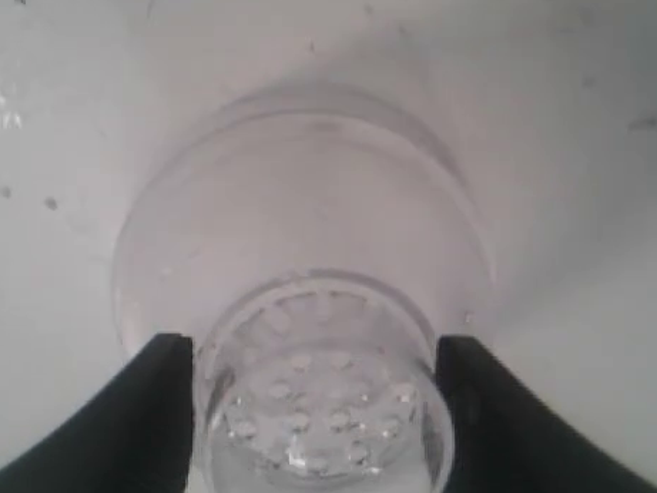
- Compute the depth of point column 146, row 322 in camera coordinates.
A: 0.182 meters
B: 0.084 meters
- A
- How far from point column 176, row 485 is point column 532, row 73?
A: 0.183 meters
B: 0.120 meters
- B
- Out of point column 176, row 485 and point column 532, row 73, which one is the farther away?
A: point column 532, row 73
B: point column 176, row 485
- A
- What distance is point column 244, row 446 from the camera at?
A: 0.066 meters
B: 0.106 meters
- B
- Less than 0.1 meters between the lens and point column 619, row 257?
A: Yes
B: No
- B
